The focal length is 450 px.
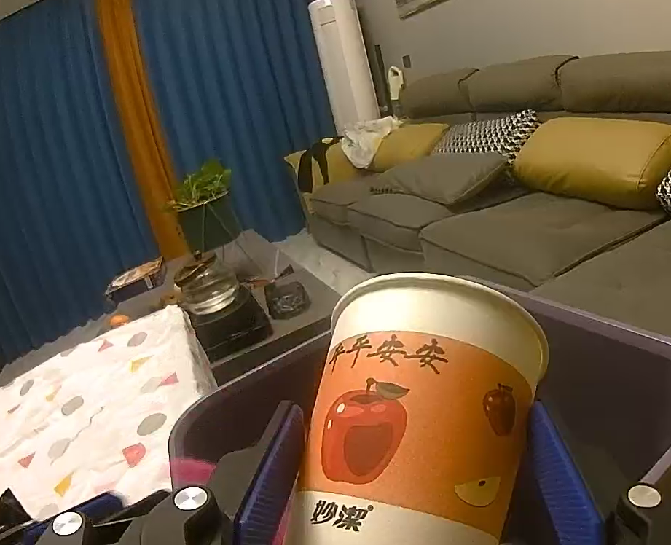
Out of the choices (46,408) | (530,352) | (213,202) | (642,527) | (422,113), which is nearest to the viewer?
(642,527)

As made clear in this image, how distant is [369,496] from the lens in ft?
0.29

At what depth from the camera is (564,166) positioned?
1389 millimetres

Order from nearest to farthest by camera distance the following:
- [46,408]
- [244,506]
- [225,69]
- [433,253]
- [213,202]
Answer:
[244,506], [46,408], [213,202], [433,253], [225,69]

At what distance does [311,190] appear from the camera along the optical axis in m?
2.74

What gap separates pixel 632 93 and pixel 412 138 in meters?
1.23

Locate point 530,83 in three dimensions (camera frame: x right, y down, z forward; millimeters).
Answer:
(834, -865, 1754)

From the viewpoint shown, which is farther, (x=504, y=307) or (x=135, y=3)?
(x=135, y=3)

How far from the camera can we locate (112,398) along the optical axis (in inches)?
17.04

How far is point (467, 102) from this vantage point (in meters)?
2.21

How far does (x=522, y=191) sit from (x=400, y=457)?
1784 mm

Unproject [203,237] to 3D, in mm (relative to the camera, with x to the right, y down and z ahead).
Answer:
(-408, -108, 1348)

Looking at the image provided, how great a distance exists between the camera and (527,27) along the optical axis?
184.9 centimetres

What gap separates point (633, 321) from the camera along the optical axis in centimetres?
68.5

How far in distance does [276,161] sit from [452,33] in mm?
1590

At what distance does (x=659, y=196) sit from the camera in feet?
3.46

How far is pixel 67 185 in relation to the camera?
2.79 meters

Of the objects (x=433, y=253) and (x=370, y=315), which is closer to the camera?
(x=370, y=315)

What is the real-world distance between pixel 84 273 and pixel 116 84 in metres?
1.35

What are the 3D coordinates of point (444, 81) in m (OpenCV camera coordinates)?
(0.592, -1.119, 2.409)

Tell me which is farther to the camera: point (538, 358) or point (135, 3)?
point (135, 3)

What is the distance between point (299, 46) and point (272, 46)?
22.1 centimetres

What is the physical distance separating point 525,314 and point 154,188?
3.31 m
